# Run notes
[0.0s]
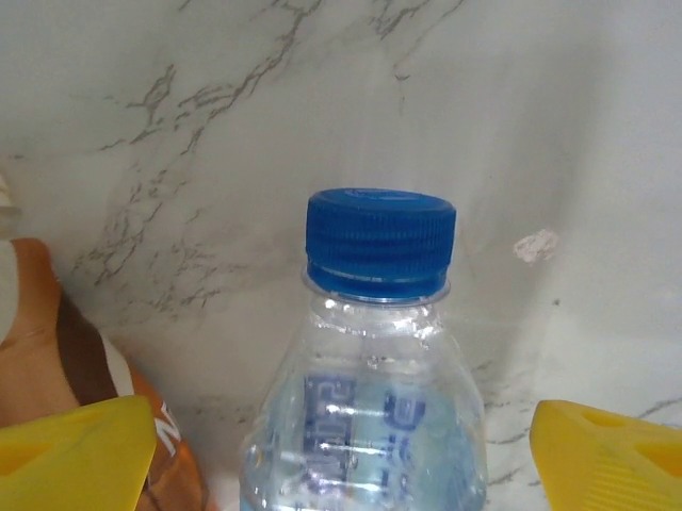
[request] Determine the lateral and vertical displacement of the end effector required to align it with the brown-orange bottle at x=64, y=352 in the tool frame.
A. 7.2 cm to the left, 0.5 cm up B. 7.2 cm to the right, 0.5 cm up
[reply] A. 7.2 cm to the left, 0.5 cm up
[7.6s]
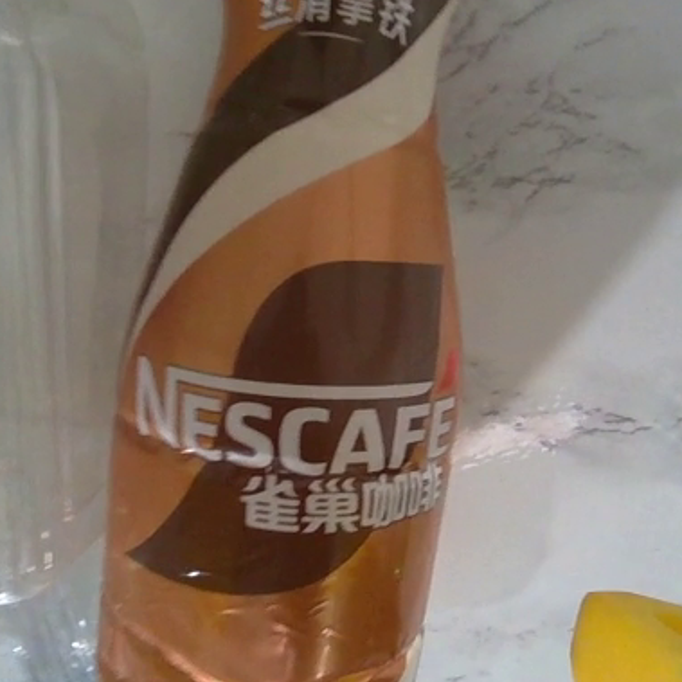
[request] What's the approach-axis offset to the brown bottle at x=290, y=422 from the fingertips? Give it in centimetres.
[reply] 1.2 cm
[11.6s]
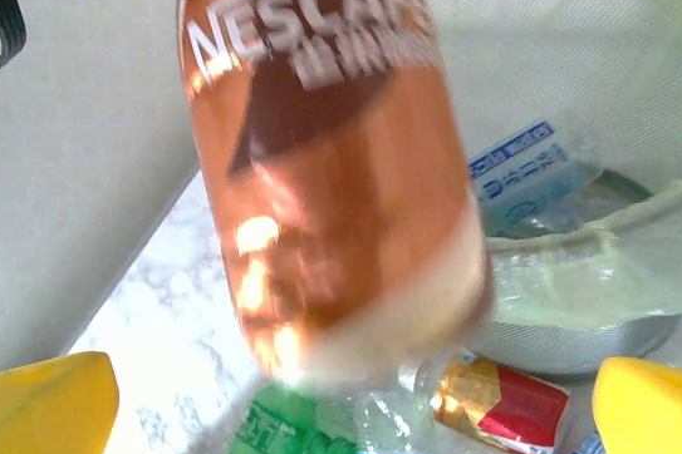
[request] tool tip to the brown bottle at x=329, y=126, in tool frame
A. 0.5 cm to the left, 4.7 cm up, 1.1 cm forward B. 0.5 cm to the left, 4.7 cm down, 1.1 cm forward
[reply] A. 0.5 cm to the left, 4.7 cm up, 1.1 cm forward
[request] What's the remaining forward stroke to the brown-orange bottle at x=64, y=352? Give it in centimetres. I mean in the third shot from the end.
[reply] 1.7 cm
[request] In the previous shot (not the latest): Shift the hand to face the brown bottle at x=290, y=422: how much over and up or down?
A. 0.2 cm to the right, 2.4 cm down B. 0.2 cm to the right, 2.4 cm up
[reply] B. 0.2 cm to the right, 2.4 cm up
